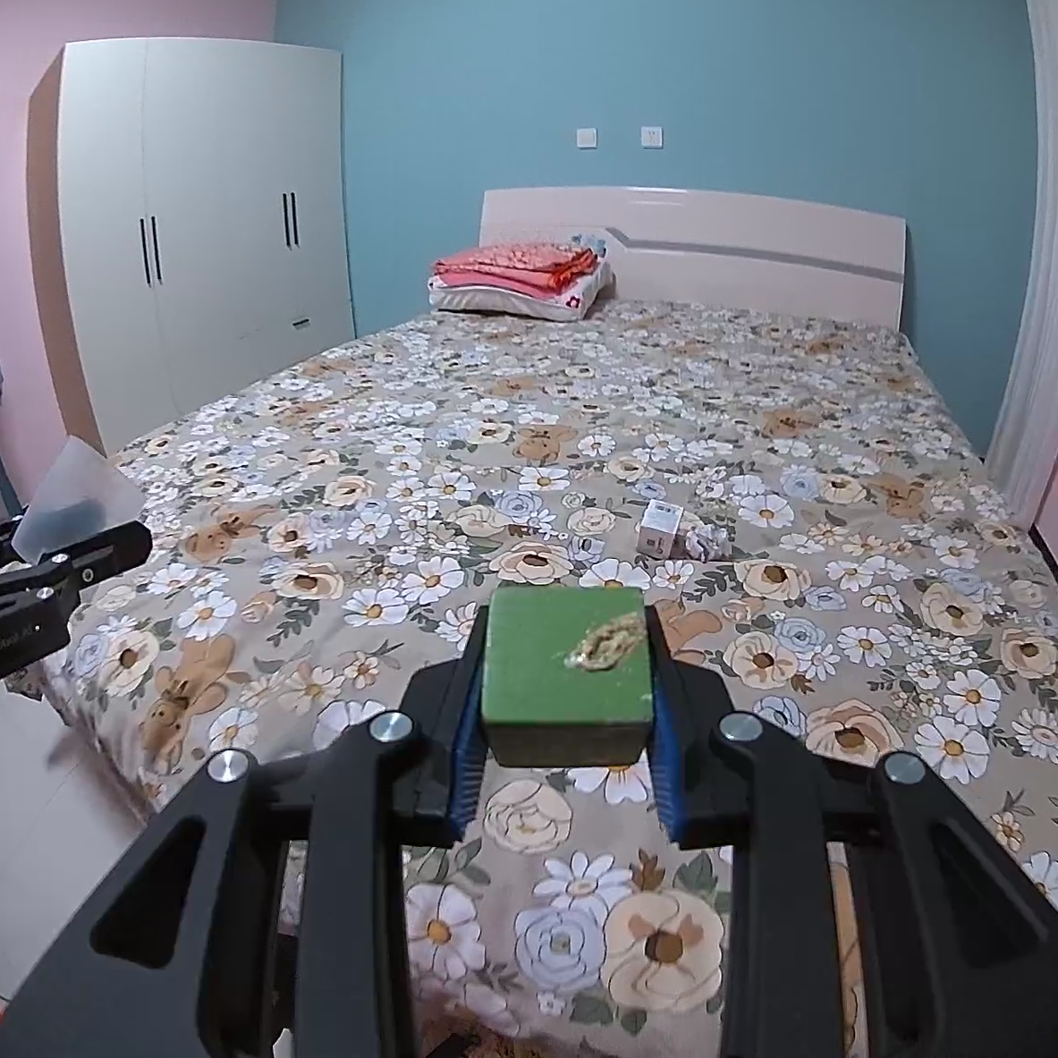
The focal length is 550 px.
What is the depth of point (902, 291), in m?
1.71
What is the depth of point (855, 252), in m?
1.69
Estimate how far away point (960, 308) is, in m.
1.62
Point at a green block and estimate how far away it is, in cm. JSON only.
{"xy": [566, 674], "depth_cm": 9.3}
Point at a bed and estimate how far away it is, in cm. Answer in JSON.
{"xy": [1013, 701], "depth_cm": 38.4}
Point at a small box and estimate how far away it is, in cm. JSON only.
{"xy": [660, 529], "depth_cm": 62.2}
